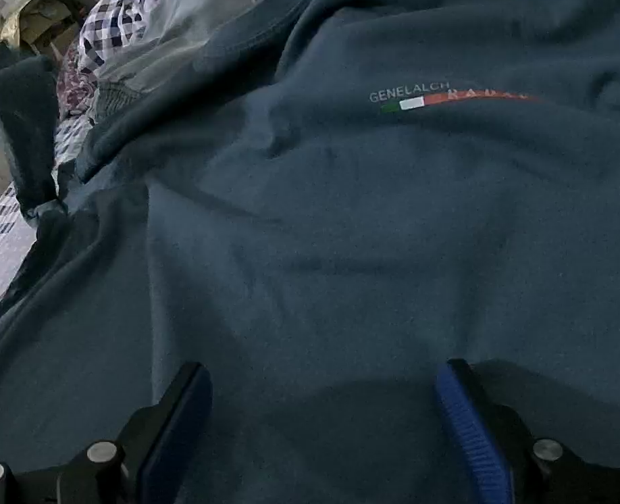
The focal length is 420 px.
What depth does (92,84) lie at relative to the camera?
80.2 cm

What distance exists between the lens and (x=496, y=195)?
0.139m

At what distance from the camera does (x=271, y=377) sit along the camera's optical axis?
132 millimetres

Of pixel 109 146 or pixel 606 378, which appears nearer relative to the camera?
pixel 606 378

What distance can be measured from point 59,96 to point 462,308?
104.0 cm

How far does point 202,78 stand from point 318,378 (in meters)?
0.236

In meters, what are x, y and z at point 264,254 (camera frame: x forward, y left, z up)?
(0.173, 0.019, -0.001)

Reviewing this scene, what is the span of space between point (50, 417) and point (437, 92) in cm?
24.1

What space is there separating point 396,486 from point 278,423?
4.1 centimetres

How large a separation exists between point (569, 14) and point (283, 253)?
180mm

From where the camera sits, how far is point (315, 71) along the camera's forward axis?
192mm

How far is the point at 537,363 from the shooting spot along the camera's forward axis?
0.103 metres

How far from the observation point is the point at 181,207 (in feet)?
0.732

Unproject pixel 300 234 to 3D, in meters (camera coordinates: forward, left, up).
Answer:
(0.173, 0.004, 0.007)

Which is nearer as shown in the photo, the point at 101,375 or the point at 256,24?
the point at 101,375

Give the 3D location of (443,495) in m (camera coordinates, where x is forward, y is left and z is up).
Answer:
(0.089, -0.033, -0.062)

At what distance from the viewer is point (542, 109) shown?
13.9cm

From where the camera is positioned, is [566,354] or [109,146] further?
[109,146]

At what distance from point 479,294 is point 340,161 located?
9.4cm

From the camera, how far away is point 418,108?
0.163m

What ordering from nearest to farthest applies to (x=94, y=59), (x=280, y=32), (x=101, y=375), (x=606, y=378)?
(x=606, y=378), (x=101, y=375), (x=280, y=32), (x=94, y=59)

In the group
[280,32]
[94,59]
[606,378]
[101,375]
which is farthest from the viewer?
[94,59]

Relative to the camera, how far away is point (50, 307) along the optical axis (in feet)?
0.764
